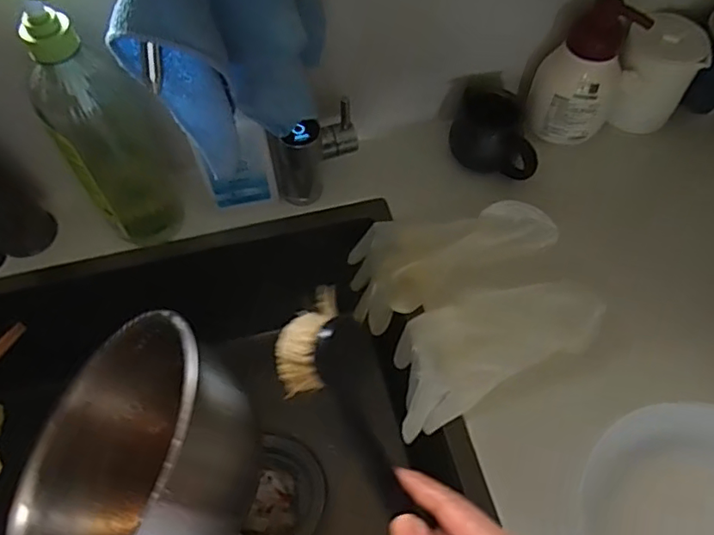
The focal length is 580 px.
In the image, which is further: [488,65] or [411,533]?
[488,65]

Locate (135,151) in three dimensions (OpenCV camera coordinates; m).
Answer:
(-0.219, -0.114, 0.570)

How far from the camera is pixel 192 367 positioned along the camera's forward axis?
39.4cm

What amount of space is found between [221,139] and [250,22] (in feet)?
0.265

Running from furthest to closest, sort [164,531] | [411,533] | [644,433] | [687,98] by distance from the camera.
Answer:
[687,98], [644,433], [164,531], [411,533]

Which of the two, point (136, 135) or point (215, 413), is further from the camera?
point (136, 135)

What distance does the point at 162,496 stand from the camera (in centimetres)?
34.9

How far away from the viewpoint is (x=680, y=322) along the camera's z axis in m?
0.498

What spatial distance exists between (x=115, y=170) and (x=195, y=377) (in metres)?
0.277

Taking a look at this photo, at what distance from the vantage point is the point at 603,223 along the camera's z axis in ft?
1.917

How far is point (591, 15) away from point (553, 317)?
29.7 cm

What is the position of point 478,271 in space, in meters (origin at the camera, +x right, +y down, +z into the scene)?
(0.118, 0.004, 0.557)

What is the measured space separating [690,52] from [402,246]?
0.351 metres

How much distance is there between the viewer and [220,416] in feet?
1.289

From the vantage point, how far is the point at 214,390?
0.400m

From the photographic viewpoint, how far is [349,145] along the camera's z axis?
0.573 meters

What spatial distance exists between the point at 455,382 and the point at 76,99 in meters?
0.389

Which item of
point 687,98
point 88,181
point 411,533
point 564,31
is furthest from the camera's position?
point 687,98

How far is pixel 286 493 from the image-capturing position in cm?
71.7

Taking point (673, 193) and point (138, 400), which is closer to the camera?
point (138, 400)

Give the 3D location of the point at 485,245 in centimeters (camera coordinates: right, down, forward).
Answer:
(12.6, -2.2, 56.6)

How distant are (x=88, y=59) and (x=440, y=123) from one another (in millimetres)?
367

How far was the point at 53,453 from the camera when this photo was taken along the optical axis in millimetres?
493
